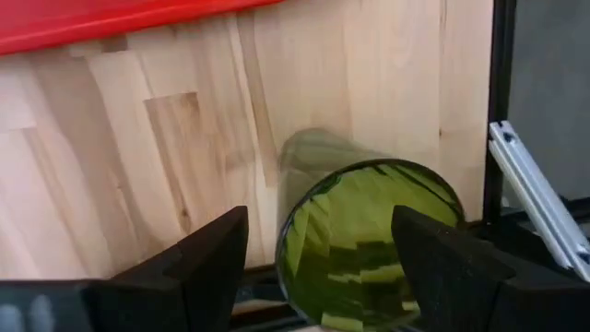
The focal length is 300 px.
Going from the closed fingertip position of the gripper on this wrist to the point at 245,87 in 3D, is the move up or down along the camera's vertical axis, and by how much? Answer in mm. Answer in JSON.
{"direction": "up", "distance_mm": 95}

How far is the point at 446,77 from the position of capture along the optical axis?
304 mm

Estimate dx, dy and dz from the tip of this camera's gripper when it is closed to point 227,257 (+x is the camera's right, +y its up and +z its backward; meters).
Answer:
(-0.029, -0.005, 0.028)

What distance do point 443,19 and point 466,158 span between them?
0.151 meters

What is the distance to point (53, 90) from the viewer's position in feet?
0.820

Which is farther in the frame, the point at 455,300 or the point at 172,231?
the point at 172,231

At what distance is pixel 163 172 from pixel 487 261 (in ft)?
0.924

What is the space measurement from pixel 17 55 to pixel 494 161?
1.528 ft

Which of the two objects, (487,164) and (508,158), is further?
(487,164)

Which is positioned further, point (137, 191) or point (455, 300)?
point (137, 191)

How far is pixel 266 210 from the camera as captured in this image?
12.59 inches

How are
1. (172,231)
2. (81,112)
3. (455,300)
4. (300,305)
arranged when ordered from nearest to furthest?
1. (455,300)
2. (300,305)
3. (81,112)
4. (172,231)

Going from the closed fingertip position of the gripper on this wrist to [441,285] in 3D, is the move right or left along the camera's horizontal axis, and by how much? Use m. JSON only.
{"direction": "right", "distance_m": 0.028}

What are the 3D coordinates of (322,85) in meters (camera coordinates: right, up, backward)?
(0.024, 0.080, -0.288)

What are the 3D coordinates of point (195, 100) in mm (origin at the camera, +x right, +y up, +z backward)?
(-93, 63, -273)

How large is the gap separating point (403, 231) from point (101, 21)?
25.8cm

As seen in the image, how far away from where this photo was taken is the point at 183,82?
26.7 centimetres

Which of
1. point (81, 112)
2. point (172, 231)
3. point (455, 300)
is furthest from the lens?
point (172, 231)

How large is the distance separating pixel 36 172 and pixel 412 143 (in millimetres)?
368

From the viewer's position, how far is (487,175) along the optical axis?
13.38 inches

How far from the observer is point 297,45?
0.272 meters

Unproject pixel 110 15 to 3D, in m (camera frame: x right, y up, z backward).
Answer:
(-0.142, 0.117, -0.225)

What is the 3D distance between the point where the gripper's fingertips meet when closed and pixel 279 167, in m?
0.197

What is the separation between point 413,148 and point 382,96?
0.070 meters

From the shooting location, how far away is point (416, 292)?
90 millimetres

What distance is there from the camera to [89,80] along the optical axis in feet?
0.828

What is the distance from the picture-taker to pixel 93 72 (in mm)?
251
